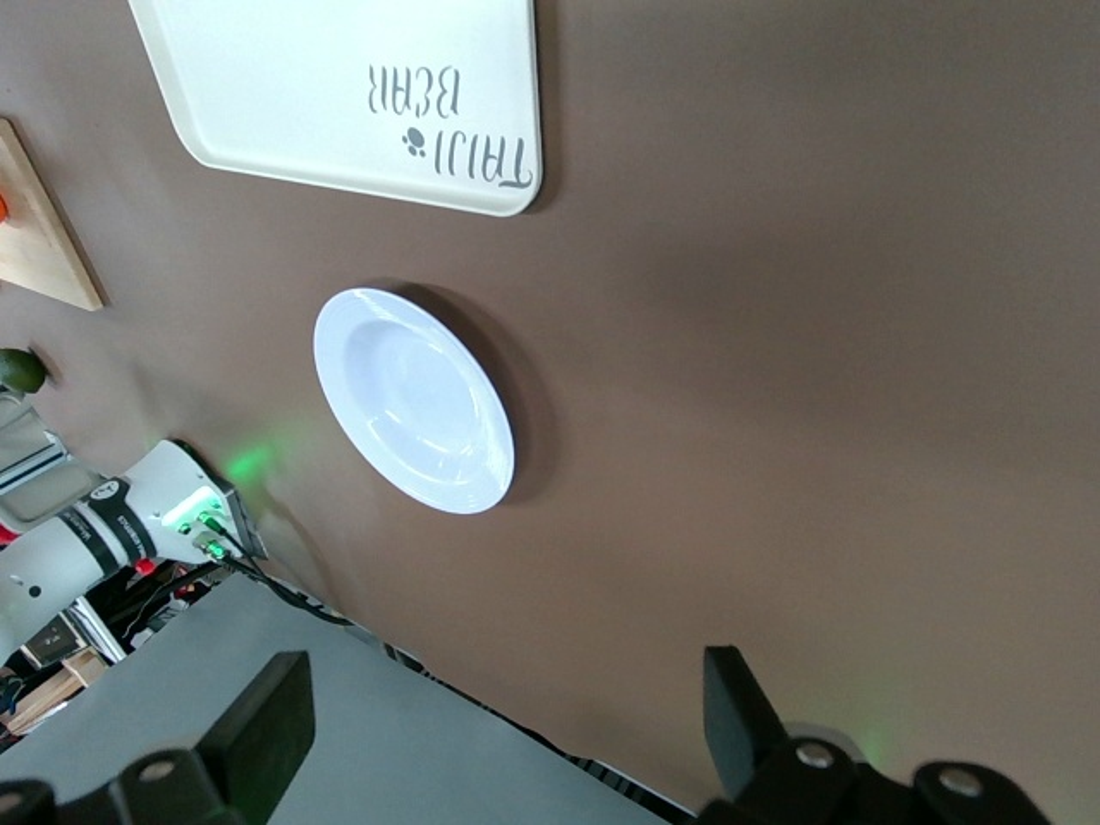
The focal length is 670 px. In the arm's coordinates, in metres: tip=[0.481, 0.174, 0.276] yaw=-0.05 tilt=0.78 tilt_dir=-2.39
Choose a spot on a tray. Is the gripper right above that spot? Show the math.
Tray: at (344, 86)
Going straight down, the gripper lands at: (821, 269)
Gap right in the picture ~ -0.337 m
Gap up in the picture ~ 0.054 m
Picture right, in the arm's axes = (cos(yaw), sin(yaw)) = (cos(-0.05), sin(-0.05)) = (0.999, -0.050)
Picture up, in the arm's axes = (-sin(yaw), cos(yaw)) = (0.050, 0.999)
Move = gap right * picture right + gap up * picture up = -0.337 * (0.999, -0.050) + 0.054 * (0.050, 0.999) = (-0.334, 0.071) m
Goal = tip + move = (0.481, 0.174) + (-0.334, 0.071) = (0.147, 0.245) m
Distance to move = sqrt((-0.334)**2 + 0.071**2) = 0.341 m
Lined up (within 0.02 m)? 0.341 >= 0.02, so no
